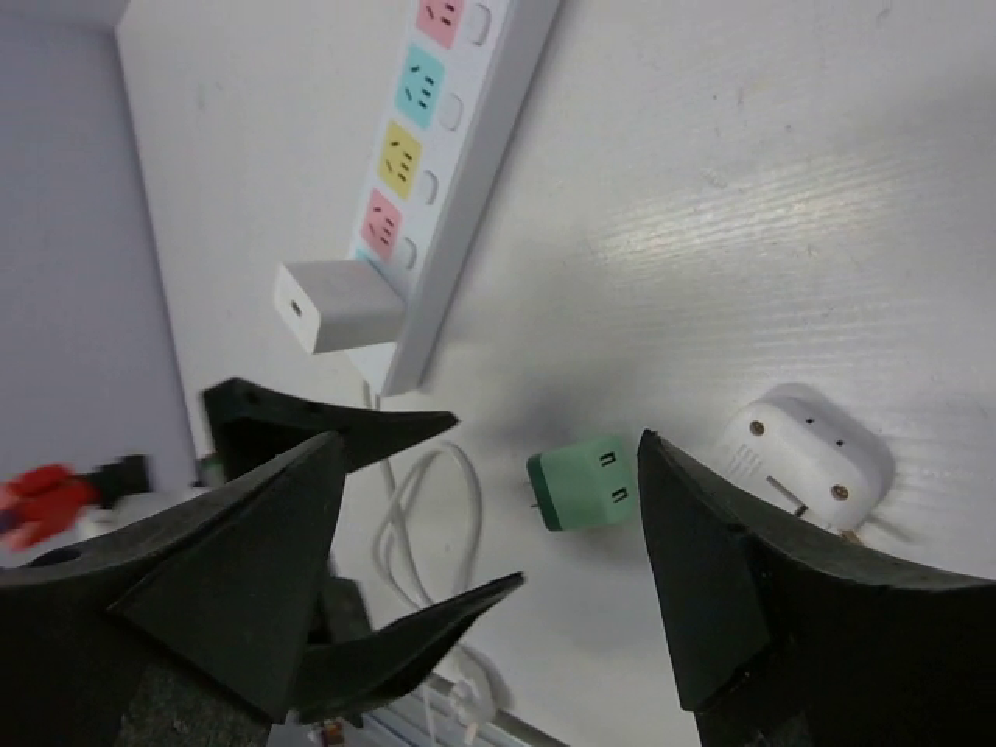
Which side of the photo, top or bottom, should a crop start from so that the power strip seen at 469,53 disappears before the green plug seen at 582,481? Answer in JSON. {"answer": "top"}
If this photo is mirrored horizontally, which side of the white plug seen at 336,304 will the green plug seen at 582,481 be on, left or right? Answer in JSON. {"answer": "left"}
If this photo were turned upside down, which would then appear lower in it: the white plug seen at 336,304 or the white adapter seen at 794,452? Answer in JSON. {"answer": "the white plug"}
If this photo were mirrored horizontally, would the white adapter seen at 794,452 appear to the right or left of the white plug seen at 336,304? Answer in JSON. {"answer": "left"}
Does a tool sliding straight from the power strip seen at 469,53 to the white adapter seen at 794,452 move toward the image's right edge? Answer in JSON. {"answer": "yes"}
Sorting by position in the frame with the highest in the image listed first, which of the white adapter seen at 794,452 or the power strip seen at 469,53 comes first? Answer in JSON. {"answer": "the power strip"}
